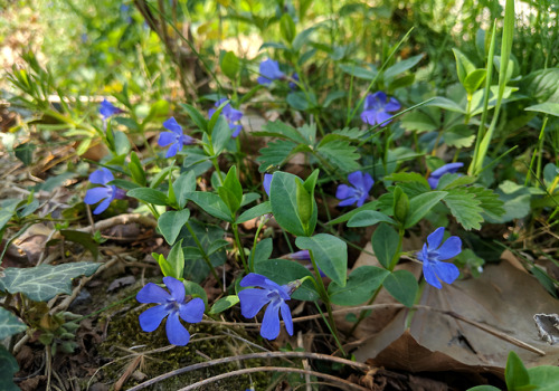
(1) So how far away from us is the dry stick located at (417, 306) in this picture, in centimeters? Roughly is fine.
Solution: Around 28 centimeters.
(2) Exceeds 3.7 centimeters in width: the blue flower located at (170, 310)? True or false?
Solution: false
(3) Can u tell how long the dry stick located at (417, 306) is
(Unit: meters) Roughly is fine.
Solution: Around 0.15 meters, longest side.
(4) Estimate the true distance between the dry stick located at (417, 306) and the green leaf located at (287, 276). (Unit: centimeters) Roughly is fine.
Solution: Approximately 7 centimeters.
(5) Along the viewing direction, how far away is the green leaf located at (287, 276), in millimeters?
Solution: Somewhere near 247 millimeters.
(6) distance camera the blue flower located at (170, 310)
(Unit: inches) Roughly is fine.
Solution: I'd say 9 inches.
